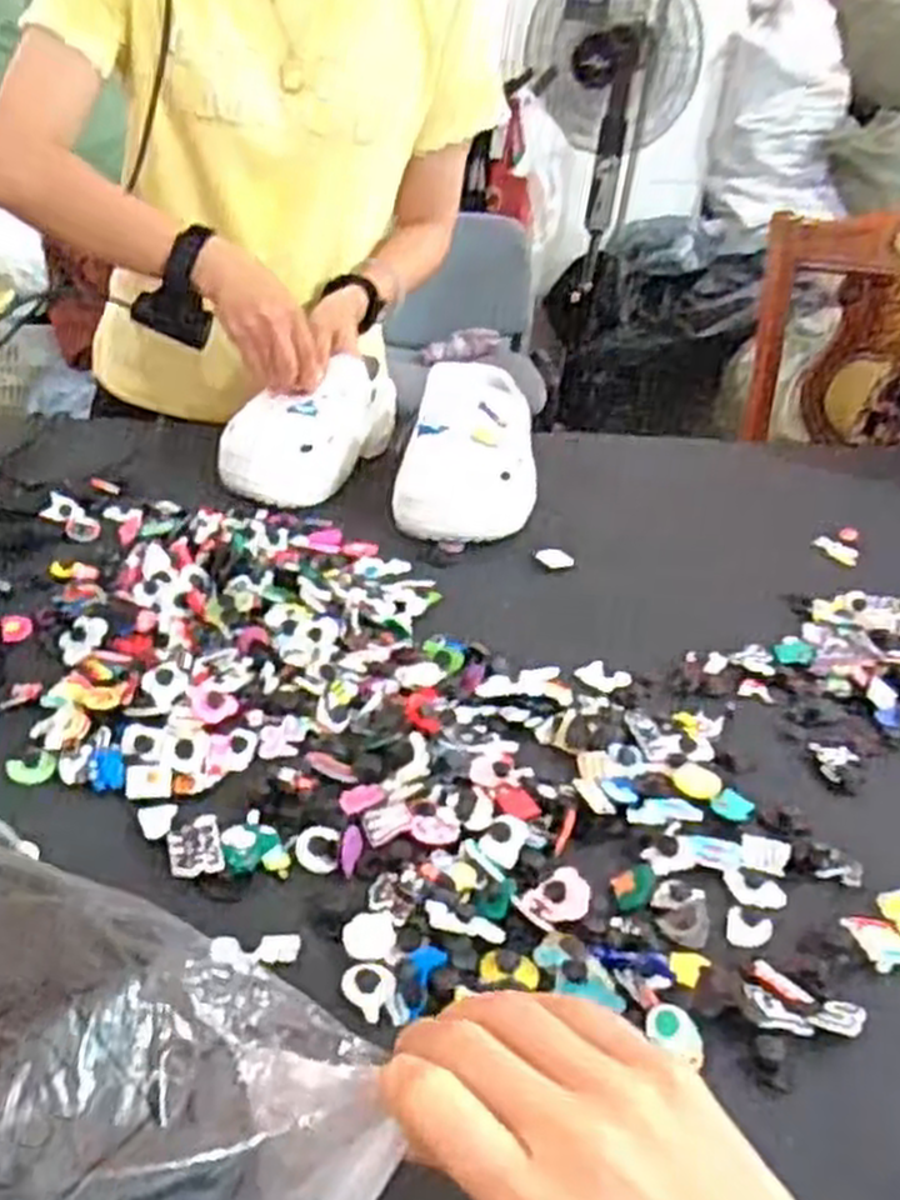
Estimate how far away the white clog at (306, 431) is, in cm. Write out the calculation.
Edge pixels: (219, 481), (397, 396)
Actual size ≈ 18.6 cm
Size in pixels = √((397 - 219)² + (481 - 396)²) = 197 px
Focal length ≈ 1000 px
Distance from the camera = focal length × actual size / size in pixels = 1000 × 18.6 / 197 = 94.4 cm
